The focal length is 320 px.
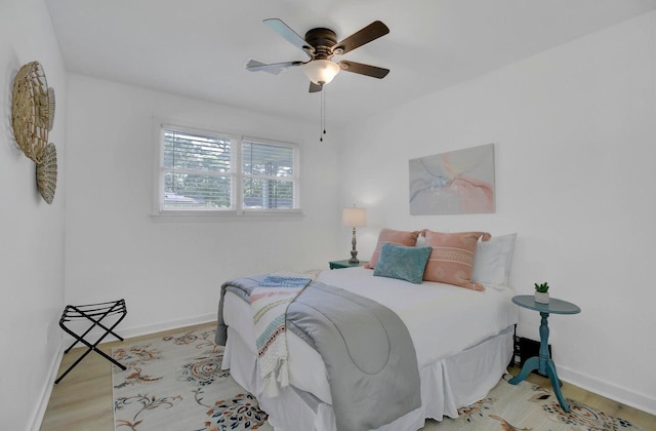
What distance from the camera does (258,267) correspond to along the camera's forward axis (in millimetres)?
4199

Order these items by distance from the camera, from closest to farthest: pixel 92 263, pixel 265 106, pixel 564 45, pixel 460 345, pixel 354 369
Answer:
pixel 354 369 < pixel 460 345 < pixel 564 45 < pixel 92 263 < pixel 265 106

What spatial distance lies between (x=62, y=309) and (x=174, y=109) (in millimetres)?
2283

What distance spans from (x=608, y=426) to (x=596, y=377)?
506 millimetres

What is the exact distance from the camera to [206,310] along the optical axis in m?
3.82

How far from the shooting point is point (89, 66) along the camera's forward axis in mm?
2951

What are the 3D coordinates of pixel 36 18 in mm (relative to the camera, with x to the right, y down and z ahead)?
(-1686, -1135, 1854)

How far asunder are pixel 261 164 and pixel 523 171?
3013 mm

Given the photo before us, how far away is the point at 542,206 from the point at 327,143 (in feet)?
10.0

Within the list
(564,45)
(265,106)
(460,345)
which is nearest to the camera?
(460,345)

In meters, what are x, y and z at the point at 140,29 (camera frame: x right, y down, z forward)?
(-1.39, -1.38, 2.38)

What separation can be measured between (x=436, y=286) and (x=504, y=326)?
0.60 meters

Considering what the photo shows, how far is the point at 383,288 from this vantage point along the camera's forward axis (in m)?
2.42

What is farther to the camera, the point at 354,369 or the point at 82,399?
the point at 82,399

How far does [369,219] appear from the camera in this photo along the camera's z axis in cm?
440

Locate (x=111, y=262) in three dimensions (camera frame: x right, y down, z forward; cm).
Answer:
(-222, 48, 328)

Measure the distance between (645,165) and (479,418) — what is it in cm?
201

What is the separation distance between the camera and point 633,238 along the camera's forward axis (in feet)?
7.25

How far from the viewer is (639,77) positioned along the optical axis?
221 cm

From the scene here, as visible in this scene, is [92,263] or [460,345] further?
[92,263]

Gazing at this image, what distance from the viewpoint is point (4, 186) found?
1.35 m

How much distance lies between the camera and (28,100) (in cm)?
153

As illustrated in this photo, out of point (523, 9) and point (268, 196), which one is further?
point (268, 196)
